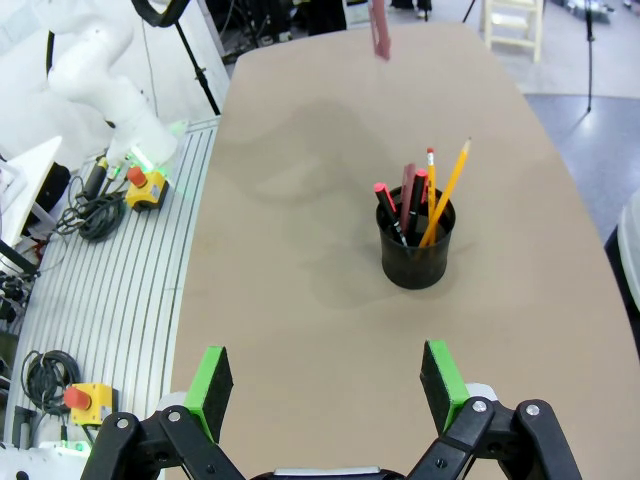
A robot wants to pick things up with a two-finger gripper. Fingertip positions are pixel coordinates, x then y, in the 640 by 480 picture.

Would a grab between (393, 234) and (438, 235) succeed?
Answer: No

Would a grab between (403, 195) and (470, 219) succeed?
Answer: No

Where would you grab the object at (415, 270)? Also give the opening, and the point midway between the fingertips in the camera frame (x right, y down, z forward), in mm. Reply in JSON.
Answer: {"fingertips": [[389, 188], [468, 203]], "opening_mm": 87, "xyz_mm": [115, -59, 374]}

